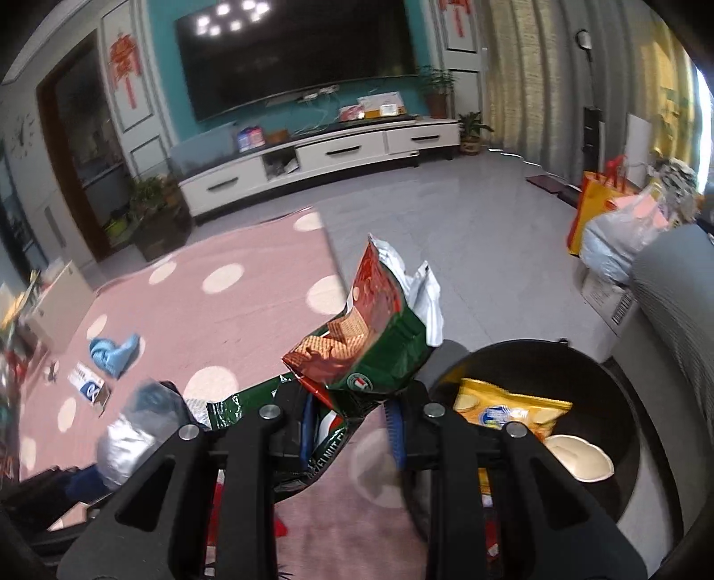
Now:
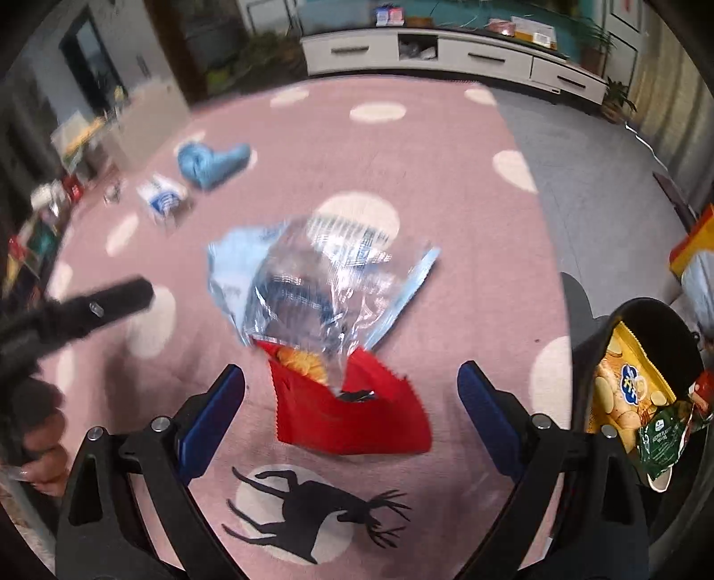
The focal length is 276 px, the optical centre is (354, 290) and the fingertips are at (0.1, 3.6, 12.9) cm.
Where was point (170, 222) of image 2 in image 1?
[97, 405]
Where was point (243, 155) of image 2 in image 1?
[135, 344]
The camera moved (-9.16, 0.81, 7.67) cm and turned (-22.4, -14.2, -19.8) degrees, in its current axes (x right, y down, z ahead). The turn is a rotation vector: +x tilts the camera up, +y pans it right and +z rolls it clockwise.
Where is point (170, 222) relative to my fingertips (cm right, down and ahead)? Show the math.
Same point in image 1: (97, 405)
Lens distortion: too large to triangulate
Depth ≈ 23.7 cm
Right of the camera ≈ -19.4 cm
Down from the camera ≈ -7.2 cm
From the fingertips = (right, down, depth) − fingertips = (-19.4, -7.2, 23.7) − (0.1, 3.6, 12.9) = (-19.5, -10.8, 10.8) cm
Between the fingers? no
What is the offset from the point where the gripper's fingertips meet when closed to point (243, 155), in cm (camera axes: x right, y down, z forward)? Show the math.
Same point in image 1: (135, 344)
Lens distortion: too large to triangulate
Depth ≈ 27.1 cm
Right of the camera ≈ -12.7 cm
Down from the camera ≈ -15.4 cm
From the fingertips = (right, down, depth) − fingertips = (-12.7, -15.4, 27.1) − (0.1, 3.6, 12.9) = (-12.8, -19.0, 14.2) cm
Between the fingers? no
